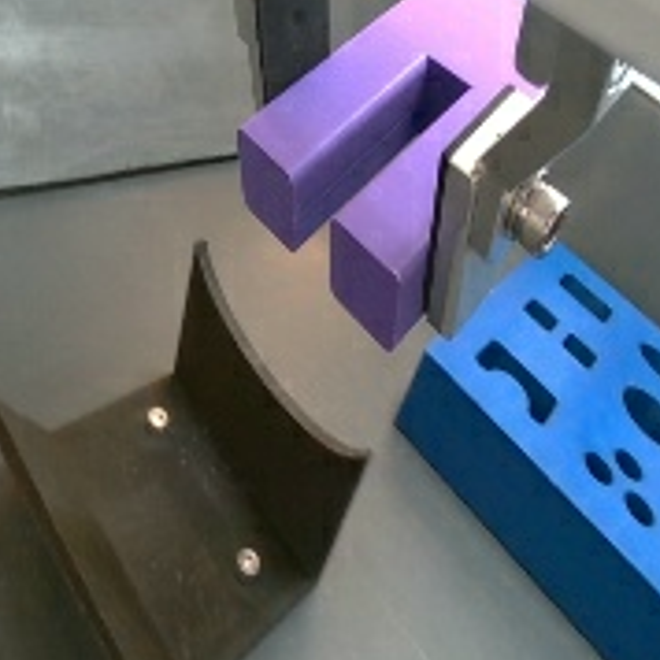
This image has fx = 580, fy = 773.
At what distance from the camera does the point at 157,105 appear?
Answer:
~45.0 centimeters
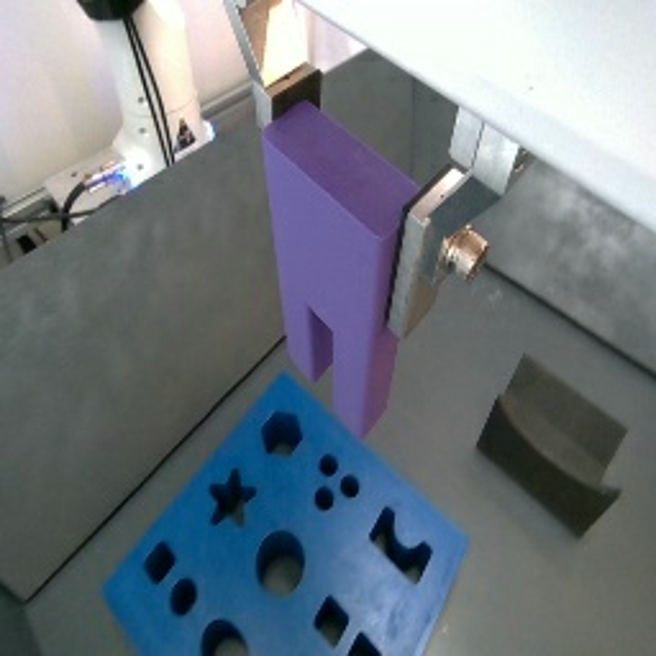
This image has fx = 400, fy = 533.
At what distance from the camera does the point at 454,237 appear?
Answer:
~11.3 centimeters
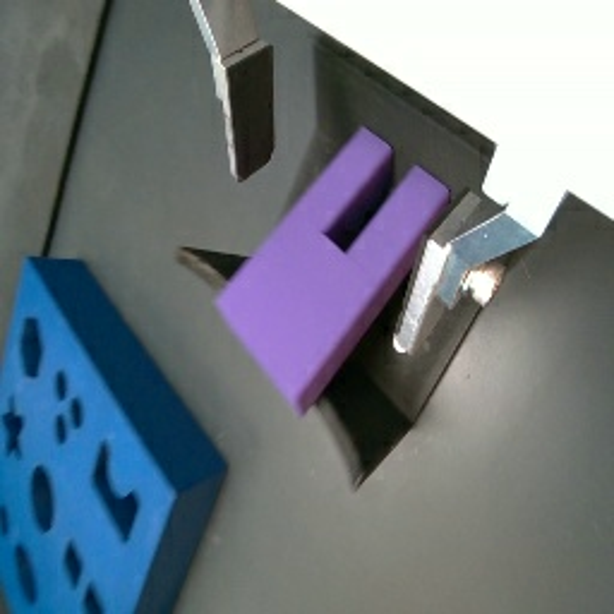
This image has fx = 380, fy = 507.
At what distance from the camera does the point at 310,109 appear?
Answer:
~23.4 centimeters
